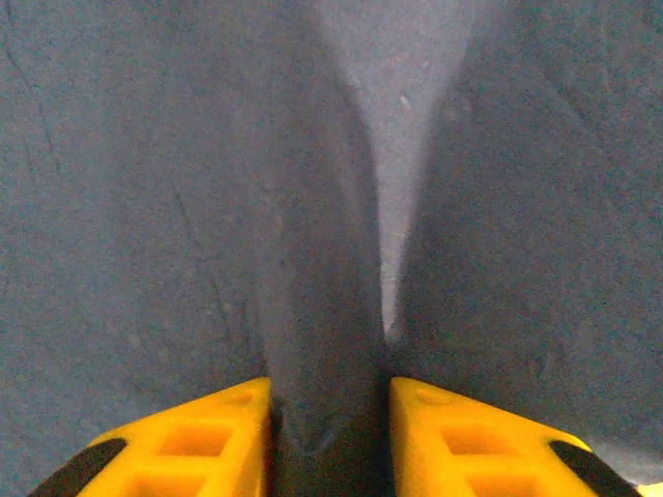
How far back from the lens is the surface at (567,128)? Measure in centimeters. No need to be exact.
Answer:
8
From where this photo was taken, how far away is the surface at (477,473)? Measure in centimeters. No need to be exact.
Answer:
6
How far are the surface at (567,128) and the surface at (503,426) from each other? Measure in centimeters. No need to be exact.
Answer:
6
